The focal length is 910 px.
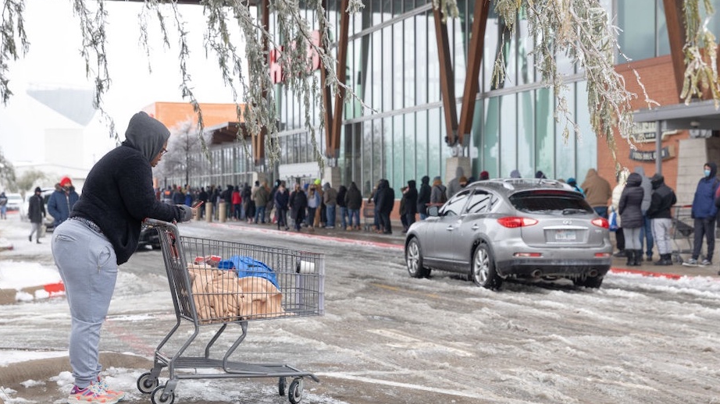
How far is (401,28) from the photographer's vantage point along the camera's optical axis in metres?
40.1

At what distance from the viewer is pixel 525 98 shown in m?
30.9

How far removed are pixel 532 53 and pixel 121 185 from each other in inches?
109

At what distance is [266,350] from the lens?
8412 millimetres

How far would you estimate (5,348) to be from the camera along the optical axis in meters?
8.43

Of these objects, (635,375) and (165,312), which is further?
(165,312)

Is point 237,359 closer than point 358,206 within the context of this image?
Yes

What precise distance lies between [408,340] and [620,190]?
11.5 m

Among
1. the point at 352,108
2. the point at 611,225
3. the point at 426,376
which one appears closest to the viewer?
the point at 426,376

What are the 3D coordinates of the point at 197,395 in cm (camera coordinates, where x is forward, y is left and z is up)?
(622, 111, -132)

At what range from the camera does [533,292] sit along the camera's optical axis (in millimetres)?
13410

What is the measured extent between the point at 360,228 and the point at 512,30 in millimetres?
30023

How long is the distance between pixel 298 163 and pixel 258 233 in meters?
16.4

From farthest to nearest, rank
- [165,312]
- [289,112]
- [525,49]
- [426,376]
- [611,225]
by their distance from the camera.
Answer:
[289,112]
[525,49]
[611,225]
[165,312]
[426,376]

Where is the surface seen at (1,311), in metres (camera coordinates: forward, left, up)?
(12.06, 4.74, -1.45)

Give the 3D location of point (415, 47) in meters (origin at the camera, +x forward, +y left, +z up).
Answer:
(38.57, -2.36, 6.56)

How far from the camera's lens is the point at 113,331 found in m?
9.82

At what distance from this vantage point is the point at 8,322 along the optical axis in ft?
35.7

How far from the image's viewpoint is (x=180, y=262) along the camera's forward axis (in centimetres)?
570

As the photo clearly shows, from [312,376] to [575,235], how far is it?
8.14 m

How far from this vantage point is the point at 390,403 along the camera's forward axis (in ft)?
20.3

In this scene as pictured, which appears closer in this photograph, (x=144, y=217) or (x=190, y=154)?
(x=144, y=217)

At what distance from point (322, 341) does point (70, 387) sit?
307cm
